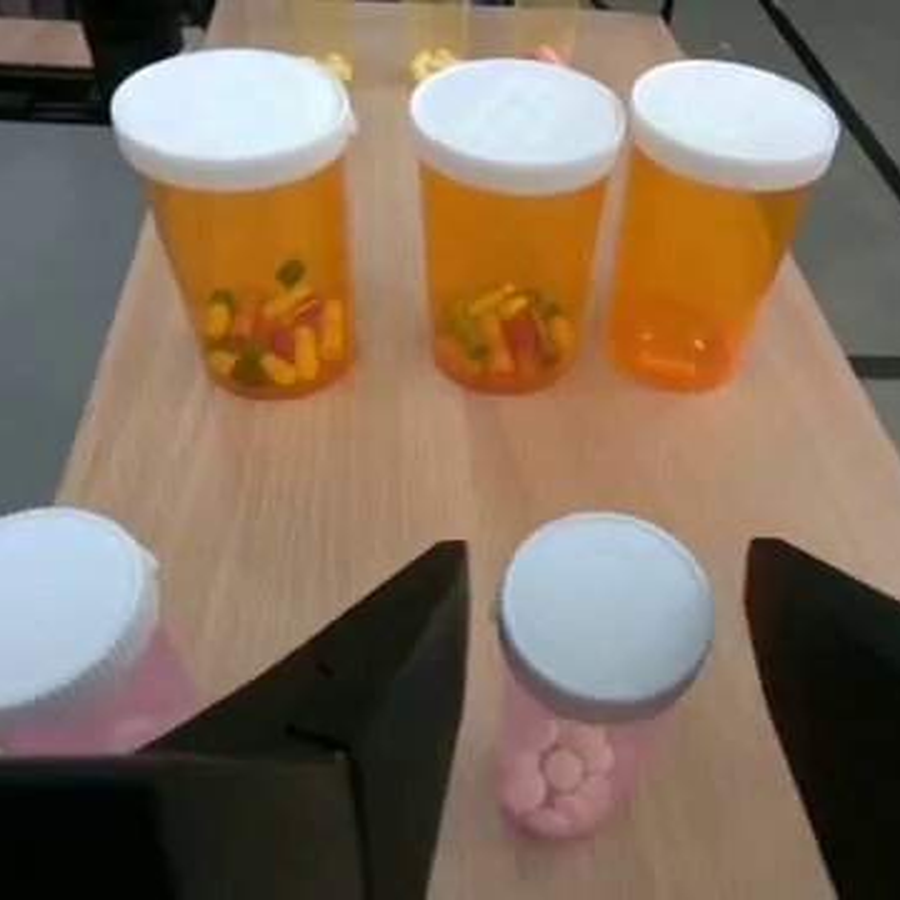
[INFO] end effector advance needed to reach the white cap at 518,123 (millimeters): 87
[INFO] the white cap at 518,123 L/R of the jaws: left
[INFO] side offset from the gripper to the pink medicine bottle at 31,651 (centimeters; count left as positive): +6.8
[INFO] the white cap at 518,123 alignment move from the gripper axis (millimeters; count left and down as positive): (+17, -59)
